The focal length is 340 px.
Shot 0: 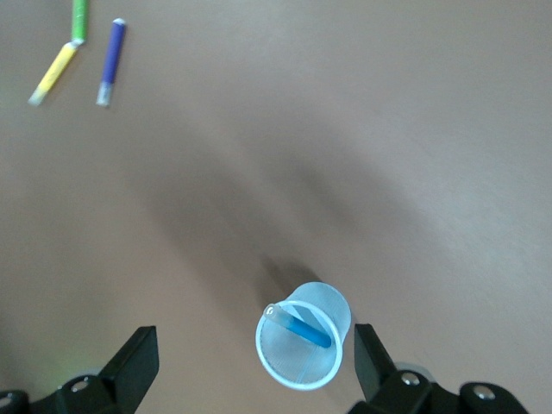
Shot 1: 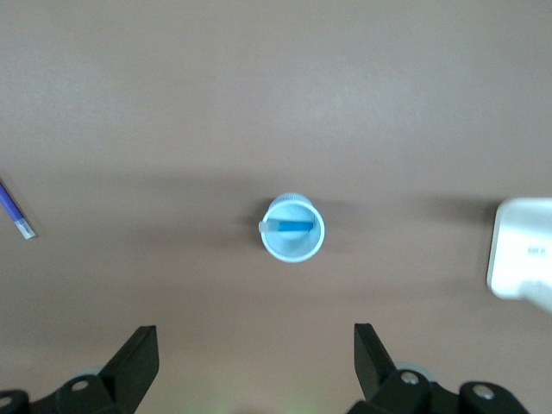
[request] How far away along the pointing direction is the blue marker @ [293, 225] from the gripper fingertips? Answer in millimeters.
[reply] 384 mm
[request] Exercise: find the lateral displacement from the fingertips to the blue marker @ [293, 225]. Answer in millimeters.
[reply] right by 40 mm
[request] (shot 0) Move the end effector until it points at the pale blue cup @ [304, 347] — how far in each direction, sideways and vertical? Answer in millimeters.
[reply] right by 45 mm and down by 132 mm
